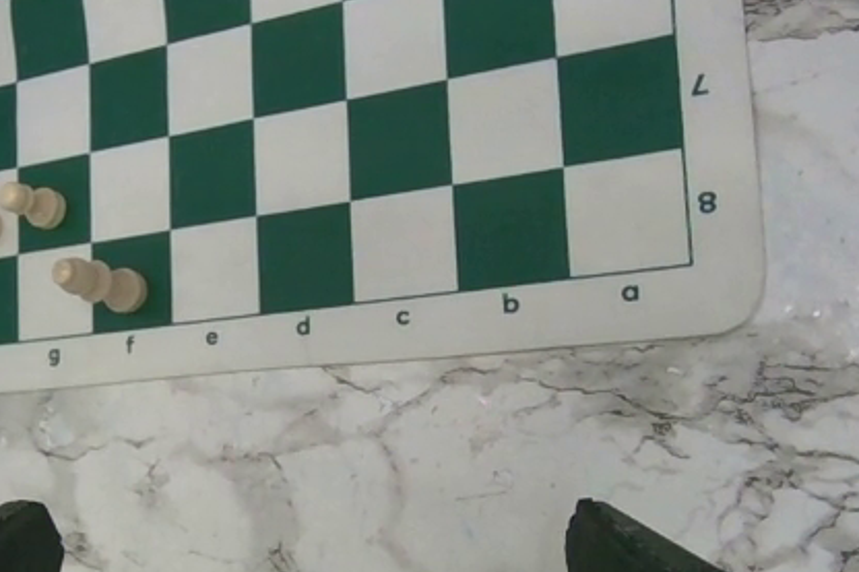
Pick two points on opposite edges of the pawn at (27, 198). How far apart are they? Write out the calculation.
Actual size ~ 2.5 cm
Edges: (3, 187), (62, 216)
Size in pixels = sqrt((62 - 3)**2 + (216 - 187)**2) = 66 px
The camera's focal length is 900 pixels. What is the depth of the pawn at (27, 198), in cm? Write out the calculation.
Depth = focal length * actual size / size in pixels = 900 * 2.5 / 66 = 34.1 cm
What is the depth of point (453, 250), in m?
0.303
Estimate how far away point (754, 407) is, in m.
0.267
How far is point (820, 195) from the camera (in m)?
0.263
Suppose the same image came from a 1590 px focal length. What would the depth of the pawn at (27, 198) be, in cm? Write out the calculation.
Depth = focal length * actual size / size in pixels = 1590 * 2.5 / 66 = 60.2 cm
